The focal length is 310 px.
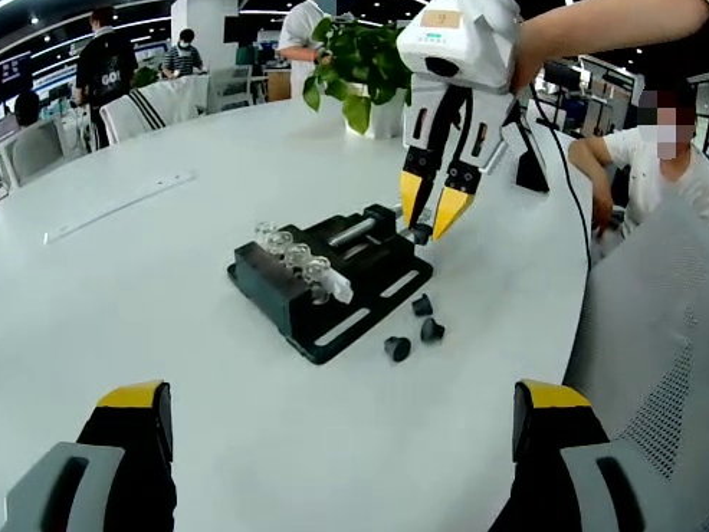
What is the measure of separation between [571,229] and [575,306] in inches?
7.90

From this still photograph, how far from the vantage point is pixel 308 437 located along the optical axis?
163 millimetres

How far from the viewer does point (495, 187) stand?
49.0 centimetres

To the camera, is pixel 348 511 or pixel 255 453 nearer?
pixel 348 511

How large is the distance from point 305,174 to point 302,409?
38.7cm

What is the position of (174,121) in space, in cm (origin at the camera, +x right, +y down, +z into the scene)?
(-65.0, -52.6, 87.7)

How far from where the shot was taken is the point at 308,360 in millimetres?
208

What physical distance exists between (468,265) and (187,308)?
10.89 inches

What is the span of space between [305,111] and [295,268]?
0.93 metres

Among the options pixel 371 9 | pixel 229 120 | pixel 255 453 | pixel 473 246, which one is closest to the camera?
pixel 255 453

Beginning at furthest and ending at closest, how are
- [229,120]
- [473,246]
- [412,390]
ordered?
[229,120], [473,246], [412,390]

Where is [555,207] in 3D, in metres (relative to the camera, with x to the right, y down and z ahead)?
(0.362, -0.100, 0.451)

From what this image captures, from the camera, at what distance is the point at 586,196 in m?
0.53

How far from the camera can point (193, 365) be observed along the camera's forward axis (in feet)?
0.63

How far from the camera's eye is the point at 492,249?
334 mm

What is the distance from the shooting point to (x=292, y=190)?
42.6cm

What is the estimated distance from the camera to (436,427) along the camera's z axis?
0.17m

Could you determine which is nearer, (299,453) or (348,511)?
(348,511)

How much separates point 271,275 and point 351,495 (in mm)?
157

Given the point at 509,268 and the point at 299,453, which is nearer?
the point at 299,453

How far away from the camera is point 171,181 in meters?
0.45

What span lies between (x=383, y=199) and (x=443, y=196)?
19.7 cm

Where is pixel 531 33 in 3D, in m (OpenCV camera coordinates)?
(0.145, -0.181, 0.157)
